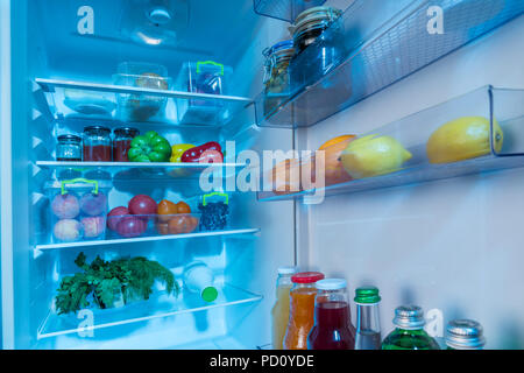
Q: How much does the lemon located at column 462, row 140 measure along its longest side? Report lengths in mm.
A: ~88 millimeters
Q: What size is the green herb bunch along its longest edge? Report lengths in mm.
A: ~265 millimeters
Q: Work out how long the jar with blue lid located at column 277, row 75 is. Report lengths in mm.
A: ~143 millimeters
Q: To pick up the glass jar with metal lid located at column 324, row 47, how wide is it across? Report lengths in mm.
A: ~89 millimeters
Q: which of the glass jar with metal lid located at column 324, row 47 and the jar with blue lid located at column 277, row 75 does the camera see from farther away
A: the jar with blue lid
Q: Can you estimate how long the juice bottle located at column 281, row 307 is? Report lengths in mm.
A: ~161 millimeters
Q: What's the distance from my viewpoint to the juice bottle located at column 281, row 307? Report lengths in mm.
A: ~847 millimeters
